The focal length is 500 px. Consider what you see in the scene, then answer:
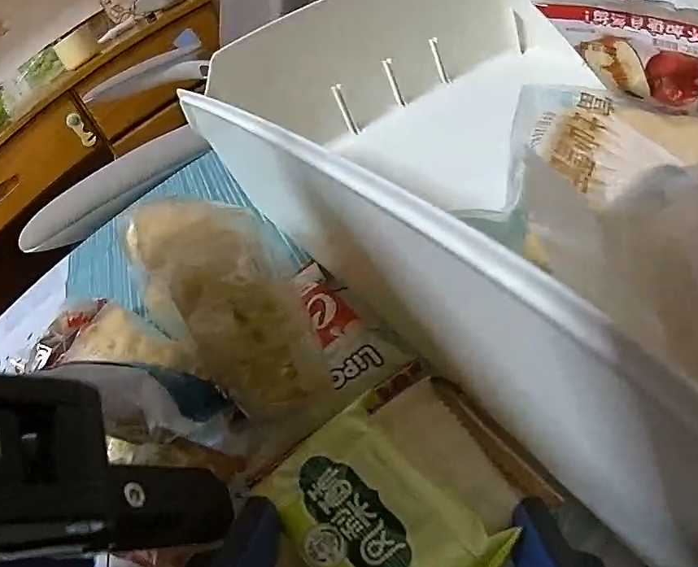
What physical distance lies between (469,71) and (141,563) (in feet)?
1.11

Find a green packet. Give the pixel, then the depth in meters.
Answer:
(386,533), 0.105 meters

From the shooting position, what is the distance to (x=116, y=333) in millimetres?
201

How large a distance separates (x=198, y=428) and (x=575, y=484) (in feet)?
0.34

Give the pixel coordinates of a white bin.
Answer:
(475,338)

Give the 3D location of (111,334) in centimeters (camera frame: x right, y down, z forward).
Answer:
(-10.5, 1.9, 20.2)

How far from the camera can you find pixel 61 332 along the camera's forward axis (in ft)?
0.72

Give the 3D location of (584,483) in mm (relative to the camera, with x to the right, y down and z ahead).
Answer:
(57, 47, 104)

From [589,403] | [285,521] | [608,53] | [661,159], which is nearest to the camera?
[589,403]

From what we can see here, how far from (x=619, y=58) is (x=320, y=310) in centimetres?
17.9

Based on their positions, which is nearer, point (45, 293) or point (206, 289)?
point (206, 289)

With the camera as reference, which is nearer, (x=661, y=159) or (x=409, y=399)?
(x=409, y=399)

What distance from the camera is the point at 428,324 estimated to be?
13.0cm

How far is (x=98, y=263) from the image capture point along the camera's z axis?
324 mm

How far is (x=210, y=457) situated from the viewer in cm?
12.8

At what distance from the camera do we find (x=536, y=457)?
0.13 metres

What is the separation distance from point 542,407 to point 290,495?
0.220 ft

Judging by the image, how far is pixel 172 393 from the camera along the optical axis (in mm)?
134

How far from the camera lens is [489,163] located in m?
0.24
